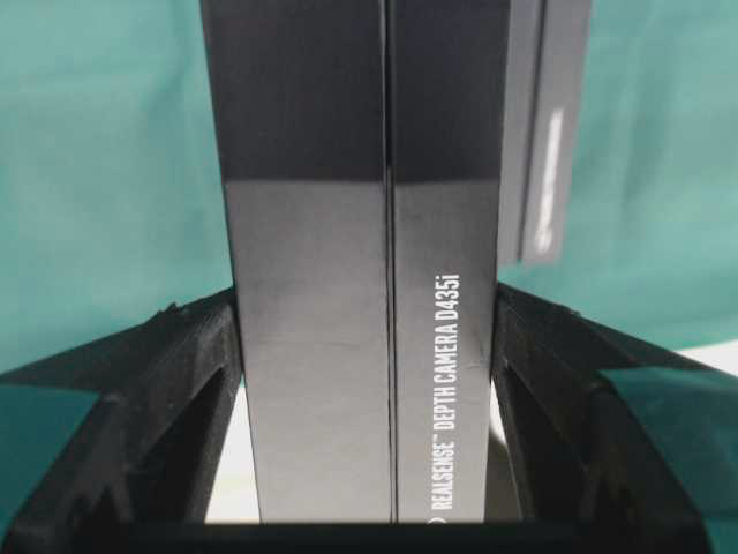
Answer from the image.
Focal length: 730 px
How far is the surface at column 362, row 133 from the surface at column 422, row 376 (cm)? Round it. Don't use digits.
Answer: Six centimetres
What depth would a depth sensor at the camera report for the surface at column 422, row 376 (cm)? Round it. Don't use digits.
Answer: Sixteen centimetres
What distance separates the surface at column 362, row 133 from the camera (cm)? Round it. Don't use digits.
Answer: Fourteen centimetres
Work out how far the surface at column 324, row 191 is from the camera's viewpoint. I need it in cm. Round it. Don't use digits.
Answer: Fourteen centimetres
How far does the surface at column 247, row 272 lie from the point of view of this shot (cm)? Round it. Don't use digits.
Answer: Fifteen centimetres
